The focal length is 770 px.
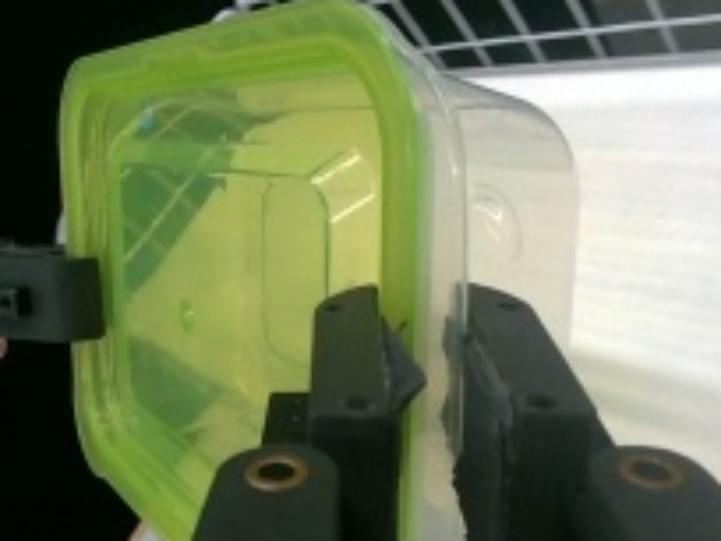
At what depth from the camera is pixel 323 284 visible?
0.187m

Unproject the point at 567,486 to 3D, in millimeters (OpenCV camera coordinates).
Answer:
(20, 21, 72)

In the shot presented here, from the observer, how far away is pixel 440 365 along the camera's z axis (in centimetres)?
10.4

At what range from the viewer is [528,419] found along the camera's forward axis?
73mm

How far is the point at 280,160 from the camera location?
7.48 inches

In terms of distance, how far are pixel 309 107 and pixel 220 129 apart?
32 mm

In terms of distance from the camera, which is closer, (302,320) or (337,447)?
(337,447)

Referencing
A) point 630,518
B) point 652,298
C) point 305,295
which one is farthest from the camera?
point 652,298

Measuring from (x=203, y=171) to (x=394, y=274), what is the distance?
0.119m

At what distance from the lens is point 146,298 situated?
0.238 meters

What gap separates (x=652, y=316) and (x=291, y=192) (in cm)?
28.7

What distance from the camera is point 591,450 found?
73mm

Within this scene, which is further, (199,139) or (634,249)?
(634,249)

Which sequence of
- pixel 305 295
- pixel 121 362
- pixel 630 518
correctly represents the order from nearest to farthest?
1. pixel 630 518
2. pixel 305 295
3. pixel 121 362

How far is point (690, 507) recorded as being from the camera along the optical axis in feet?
0.204

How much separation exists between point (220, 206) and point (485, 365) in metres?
0.133

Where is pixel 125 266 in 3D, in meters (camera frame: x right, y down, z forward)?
(-0.074, -0.001, 0.242)

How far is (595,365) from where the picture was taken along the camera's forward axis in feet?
1.360

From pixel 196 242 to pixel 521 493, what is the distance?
0.158 meters

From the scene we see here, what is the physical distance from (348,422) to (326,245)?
0.369 ft

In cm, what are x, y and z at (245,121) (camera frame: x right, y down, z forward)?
(-2.9, -3.7, 19.7)

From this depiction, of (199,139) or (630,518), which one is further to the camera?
(199,139)

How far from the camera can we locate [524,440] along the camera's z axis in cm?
7.3
